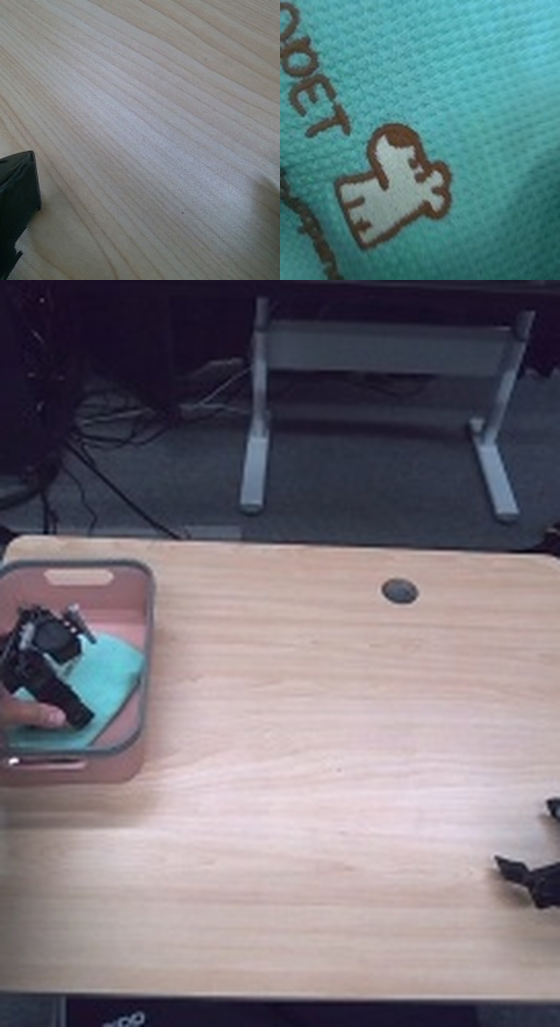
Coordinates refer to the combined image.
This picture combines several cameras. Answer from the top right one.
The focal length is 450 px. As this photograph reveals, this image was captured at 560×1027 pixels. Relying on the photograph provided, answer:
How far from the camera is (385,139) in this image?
89mm

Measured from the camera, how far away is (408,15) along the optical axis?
0.09 metres

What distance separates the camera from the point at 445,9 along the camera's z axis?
0.09 m

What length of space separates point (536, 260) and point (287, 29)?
0.228ft

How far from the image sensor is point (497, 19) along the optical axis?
92mm

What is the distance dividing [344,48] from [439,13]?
0.065ft

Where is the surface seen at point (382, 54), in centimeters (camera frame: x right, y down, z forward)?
(-0.8, -1.7, 8.8)

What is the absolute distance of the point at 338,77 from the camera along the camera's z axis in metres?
0.09

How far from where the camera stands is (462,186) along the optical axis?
0.300 feet

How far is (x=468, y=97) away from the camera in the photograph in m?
0.09

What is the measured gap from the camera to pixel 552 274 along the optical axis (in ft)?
0.31

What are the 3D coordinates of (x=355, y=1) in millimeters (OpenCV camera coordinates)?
(-13, -27, 88)

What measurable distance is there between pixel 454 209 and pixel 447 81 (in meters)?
0.03

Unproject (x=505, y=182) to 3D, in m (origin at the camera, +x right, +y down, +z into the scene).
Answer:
(0.017, 0.009, 0.093)

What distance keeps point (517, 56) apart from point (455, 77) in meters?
0.01

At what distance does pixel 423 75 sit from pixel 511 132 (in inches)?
0.86

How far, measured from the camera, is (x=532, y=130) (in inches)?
3.71
